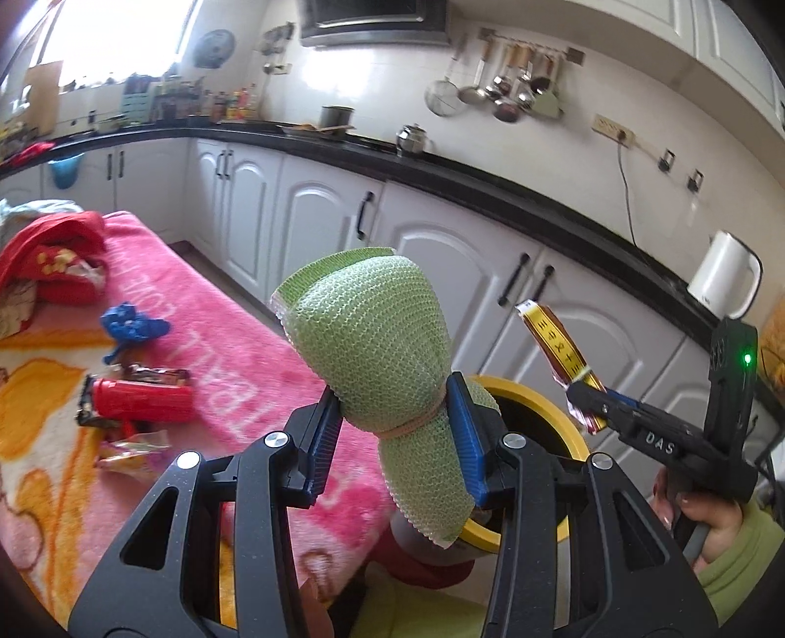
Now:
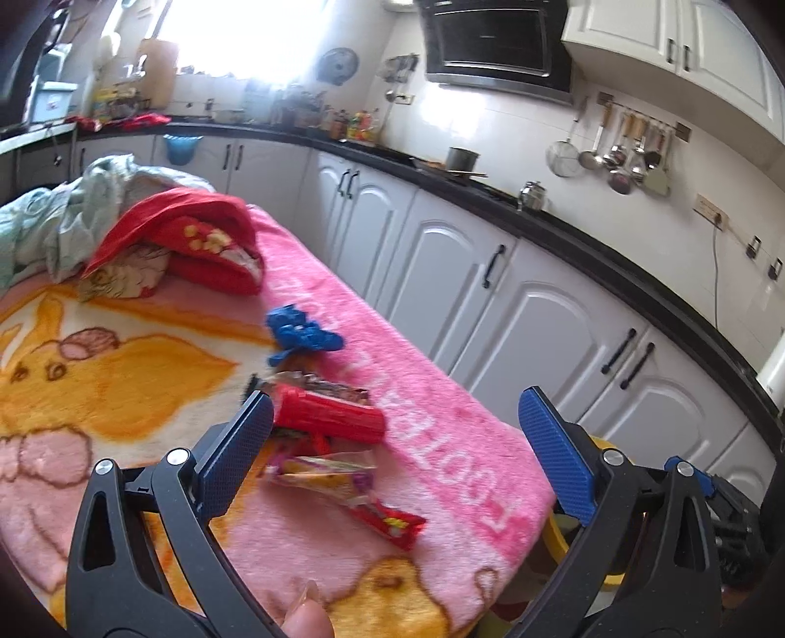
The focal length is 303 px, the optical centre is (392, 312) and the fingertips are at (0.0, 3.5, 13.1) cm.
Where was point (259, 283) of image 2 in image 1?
[103, 289]
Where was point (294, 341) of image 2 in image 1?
[123, 336]
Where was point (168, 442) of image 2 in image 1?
[41, 451]
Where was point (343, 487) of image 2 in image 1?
[144, 467]
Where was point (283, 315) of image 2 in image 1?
[114, 314]
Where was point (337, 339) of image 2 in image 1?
[164, 325]
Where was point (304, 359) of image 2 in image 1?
[136, 351]
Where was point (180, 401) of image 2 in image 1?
[46, 413]
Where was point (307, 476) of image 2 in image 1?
[114, 460]
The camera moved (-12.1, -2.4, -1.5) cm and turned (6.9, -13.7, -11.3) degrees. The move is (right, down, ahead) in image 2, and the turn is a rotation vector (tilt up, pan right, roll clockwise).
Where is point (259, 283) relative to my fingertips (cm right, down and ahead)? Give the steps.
Match in image 1: (103, 289)
Lens distortion: too large to triangulate
Depth ≈ 33.4 cm
Right of the camera ≈ -15.7 cm
Down from the camera ≈ -3.4 cm
From the fingertips = (right, down, depth) - fingertips = (-15.7, -3.4, 33.4) - (0.0, 3.5, 13.1) = (-15.7, -6.9, 20.3) cm
Would closing now pinch that exact spot? no
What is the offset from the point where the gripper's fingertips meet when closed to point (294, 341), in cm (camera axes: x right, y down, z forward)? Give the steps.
Match in image 1: (123, 336)
Lens distortion: too large to triangulate
Depth ≈ 28.5 cm
Right of the camera ≈ -9.6 cm
Down from the camera ≈ 2.8 cm
From the fingertips = (right, down, depth) - fingertips = (-9.6, 2.8, 28.5) - (0.0, 3.5, 13.1) = (-9.6, -0.7, 15.4) cm
Would closing now pinch that exact spot? no
